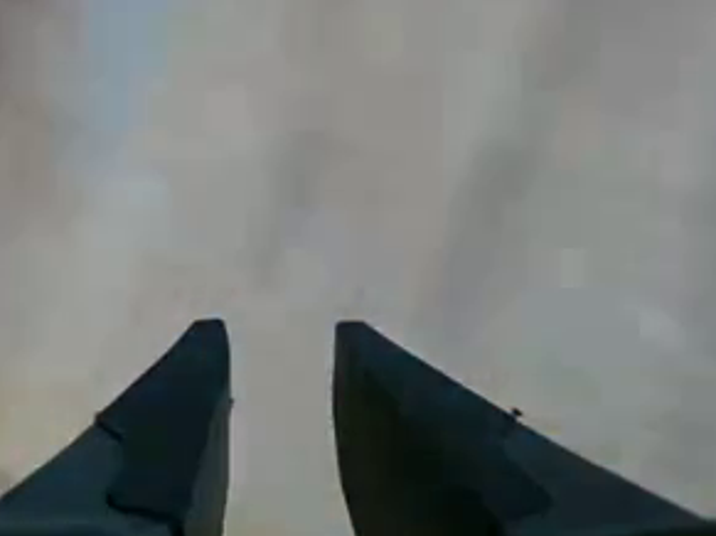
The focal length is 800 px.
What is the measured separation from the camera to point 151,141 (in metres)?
0.20

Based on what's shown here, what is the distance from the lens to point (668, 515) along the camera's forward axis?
0.07m

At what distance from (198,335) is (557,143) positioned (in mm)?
111

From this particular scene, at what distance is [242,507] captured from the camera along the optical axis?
0.579 ft

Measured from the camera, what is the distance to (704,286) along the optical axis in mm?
168

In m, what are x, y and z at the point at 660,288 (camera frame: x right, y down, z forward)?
(0.058, 0.004, 0.169)

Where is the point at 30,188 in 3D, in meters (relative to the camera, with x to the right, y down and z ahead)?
(-0.091, -0.022, 0.210)

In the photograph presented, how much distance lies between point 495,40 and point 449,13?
1.4 centimetres

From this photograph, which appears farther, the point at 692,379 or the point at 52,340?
the point at 52,340

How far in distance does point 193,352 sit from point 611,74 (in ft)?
0.42

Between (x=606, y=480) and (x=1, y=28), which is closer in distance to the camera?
(x=606, y=480)

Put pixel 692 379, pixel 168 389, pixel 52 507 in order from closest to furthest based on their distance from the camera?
pixel 52 507 → pixel 168 389 → pixel 692 379

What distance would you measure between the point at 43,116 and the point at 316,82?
0.266 ft

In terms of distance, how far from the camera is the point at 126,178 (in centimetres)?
20.4

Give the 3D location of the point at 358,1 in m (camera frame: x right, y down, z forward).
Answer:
(-0.001, -0.067, 0.201)

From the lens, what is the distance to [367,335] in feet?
0.33

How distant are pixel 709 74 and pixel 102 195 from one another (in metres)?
0.14

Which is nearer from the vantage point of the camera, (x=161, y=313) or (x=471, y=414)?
(x=471, y=414)

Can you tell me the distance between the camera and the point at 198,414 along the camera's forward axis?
0.250 ft

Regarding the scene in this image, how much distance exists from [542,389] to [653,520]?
0.349ft

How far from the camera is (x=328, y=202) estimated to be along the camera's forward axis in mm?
189

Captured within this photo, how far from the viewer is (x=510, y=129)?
7.24 inches

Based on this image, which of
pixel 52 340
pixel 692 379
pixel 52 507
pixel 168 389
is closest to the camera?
pixel 52 507
